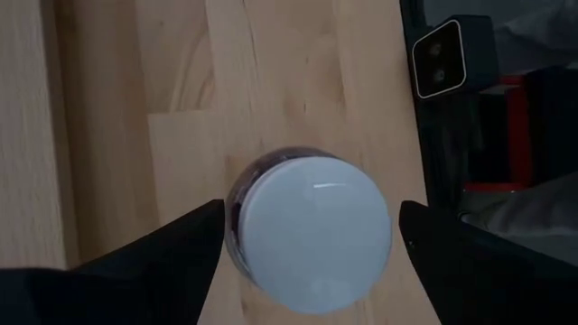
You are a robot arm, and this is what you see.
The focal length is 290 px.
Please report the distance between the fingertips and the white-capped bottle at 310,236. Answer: Distance from the fingertips to the white-capped bottle at 310,236: 16 millimetres.
